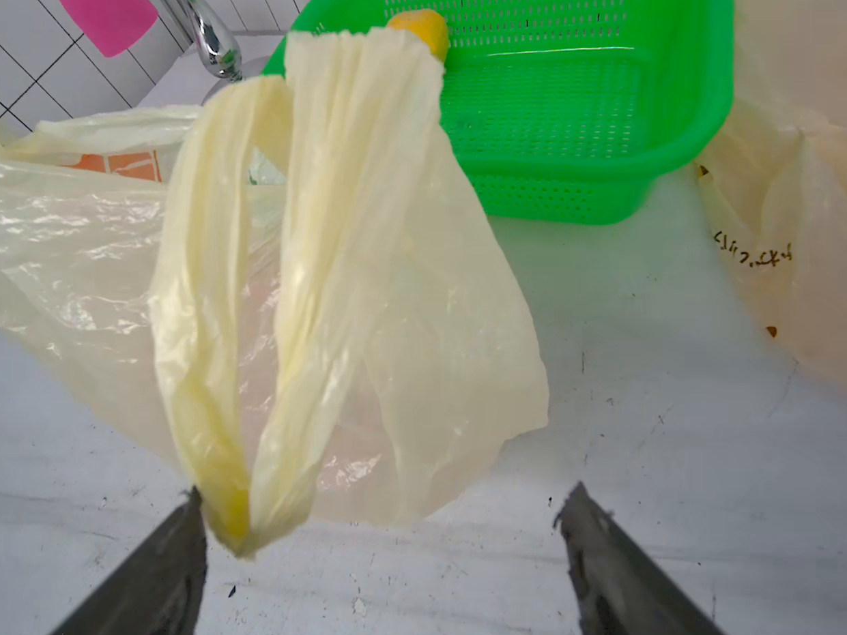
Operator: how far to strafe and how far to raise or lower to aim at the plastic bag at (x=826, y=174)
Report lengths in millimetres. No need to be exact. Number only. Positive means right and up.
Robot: [236, 20]
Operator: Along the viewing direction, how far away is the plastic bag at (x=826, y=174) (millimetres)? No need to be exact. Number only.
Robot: 245
